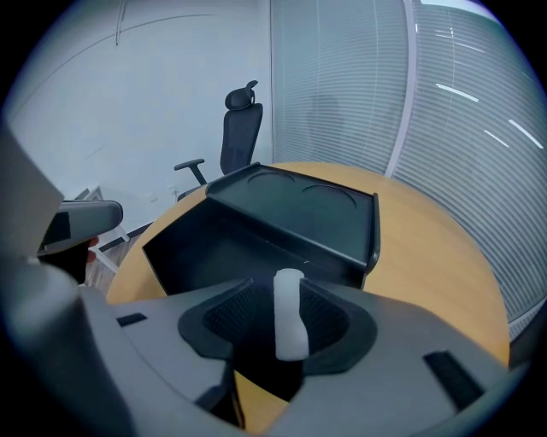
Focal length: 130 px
(1) distance from camera to the spot at [376, 114]?
A: 39.8 cm
B: 19.6 cm
Solution: A: 39.8 cm
(2) distance from camera to the spot at [285, 223]?
A: 6.8 cm
B: 3.3 cm
C: 1.6 cm
D: 13.9 cm
Solution: D: 13.9 cm
(3) distance from camera to the spot at [226, 186]?
A: 20.1 cm
B: 10.9 cm
C: 5.9 cm
Solution: A: 20.1 cm
(4) distance from camera to the spot at [322, 277]?
A: 14.4 cm
B: 7.6 cm
C: 27.5 cm
D: 52.3 cm
Solution: A: 14.4 cm
(5) distance from camera to the spot at [246, 181]?
A: 13.9 cm
B: 33.1 cm
C: 51.0 cm
D: 21.4 cm
Solution: D: 21.4 cm
(6) distance from camera to the spot at [280, 113]?
A: 192.4 cm
B: 21.8 cm
C: 45.0 cm
D: 93.0 cm
Solution: D: 93.0 cm
(7) Where along the depth axis is the spot at [169, 172], counting from the camera?
A: 206.8 cm
B: 105.1 cm
Solution: B: 105.1 cm
